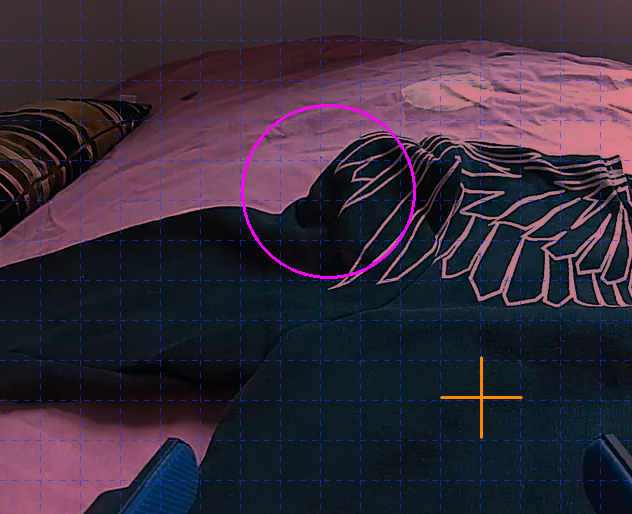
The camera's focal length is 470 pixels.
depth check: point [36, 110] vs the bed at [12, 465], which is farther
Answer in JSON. {"result": "point [36, 110]"}
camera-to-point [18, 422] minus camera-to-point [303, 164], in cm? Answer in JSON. {"result_cm": -19.4}
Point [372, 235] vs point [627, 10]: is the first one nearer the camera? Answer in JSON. {"result": true}
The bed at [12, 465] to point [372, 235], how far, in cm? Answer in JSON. {"result_cm": 28.4}
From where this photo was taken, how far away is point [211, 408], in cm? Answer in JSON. {"result_cm": 24.2}
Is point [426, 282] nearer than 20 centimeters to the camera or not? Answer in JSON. {"result": false}
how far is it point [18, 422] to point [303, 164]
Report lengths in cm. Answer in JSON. {"result_cm": 33.6}
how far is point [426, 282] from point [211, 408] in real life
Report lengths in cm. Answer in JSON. {"result_cm": 14.8}
